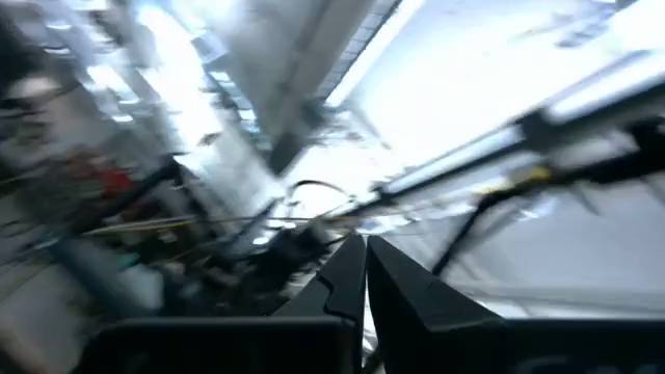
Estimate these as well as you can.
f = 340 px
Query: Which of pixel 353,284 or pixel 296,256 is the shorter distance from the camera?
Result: Pixel 353,284.
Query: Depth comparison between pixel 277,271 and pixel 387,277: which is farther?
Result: Pixel 277,271.
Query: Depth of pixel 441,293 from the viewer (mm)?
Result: About 67mm.
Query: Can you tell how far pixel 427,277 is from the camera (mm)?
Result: About 75mm.
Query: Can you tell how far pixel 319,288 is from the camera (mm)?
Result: About 70mm.
